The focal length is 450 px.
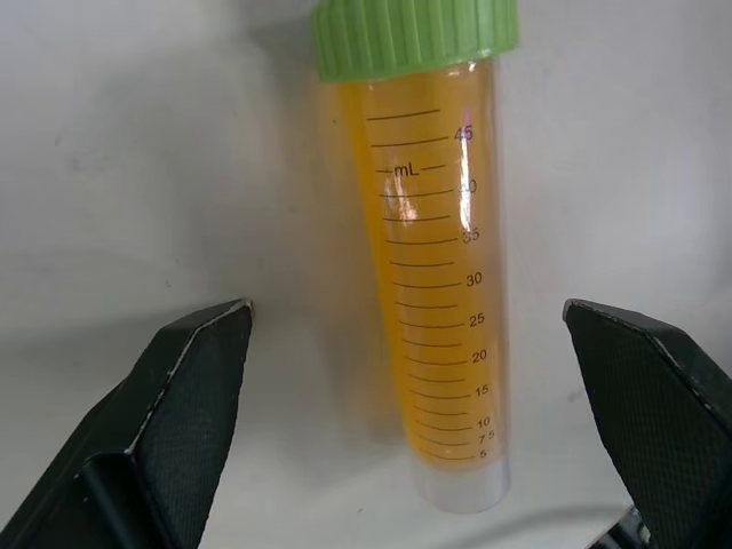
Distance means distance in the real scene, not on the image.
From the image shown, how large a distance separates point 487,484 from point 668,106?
0.358 ft

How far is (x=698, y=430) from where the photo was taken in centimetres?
6.2

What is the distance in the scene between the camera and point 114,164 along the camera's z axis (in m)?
0.09

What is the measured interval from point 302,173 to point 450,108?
1.37 inches

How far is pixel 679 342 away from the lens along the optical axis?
71 millimetres

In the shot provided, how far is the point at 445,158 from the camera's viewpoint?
7.8cm

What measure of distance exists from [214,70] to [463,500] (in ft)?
0.38

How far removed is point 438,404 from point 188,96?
8.2 cm

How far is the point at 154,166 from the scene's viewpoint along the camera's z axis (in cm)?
8.7

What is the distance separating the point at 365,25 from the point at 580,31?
61 millimetres

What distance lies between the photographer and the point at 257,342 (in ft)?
0.35

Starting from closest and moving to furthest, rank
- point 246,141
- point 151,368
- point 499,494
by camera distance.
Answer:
1. point 151,368
2. point 246,141
3. point 499,494

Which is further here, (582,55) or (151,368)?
(582,55)

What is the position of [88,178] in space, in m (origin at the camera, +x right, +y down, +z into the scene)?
(-0.053, -0.018, 0.085)

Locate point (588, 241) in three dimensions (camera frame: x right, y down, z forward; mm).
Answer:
(61, -9, 128)

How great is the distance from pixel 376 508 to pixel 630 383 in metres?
0.10

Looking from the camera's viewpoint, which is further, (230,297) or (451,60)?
(230,297)

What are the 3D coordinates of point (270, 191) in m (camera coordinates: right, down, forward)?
(-0.021, -0.017, 0.095)

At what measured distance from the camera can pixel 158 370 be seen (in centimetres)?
6.6

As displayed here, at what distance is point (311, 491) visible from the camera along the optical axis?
135 mm

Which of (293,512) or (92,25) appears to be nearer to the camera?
(92,25)

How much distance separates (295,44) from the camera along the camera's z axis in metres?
0.09

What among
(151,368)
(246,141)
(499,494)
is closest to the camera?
(151,368)
